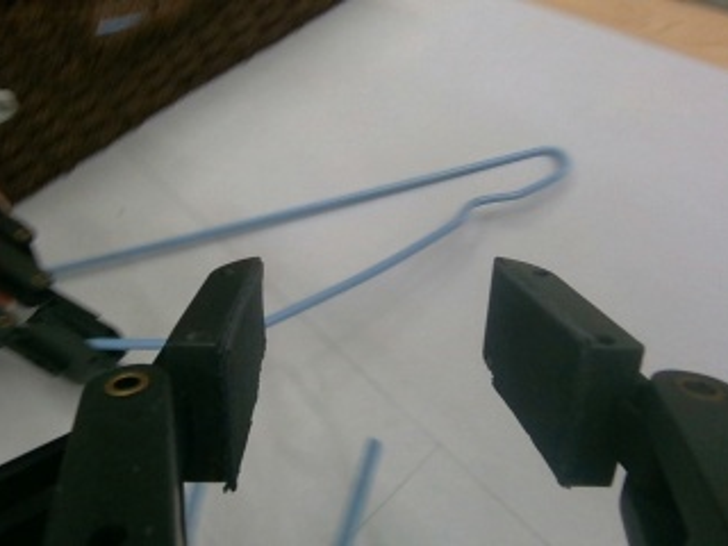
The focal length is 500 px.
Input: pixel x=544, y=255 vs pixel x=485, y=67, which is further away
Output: My answer is pixel x=485, y=67.
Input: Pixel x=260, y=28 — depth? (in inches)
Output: It's roughly 14 in from the lens.
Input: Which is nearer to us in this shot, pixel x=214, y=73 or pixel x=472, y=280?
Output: Pixel x=472, y=280 is closer.
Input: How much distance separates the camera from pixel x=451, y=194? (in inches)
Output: Around 11 in.
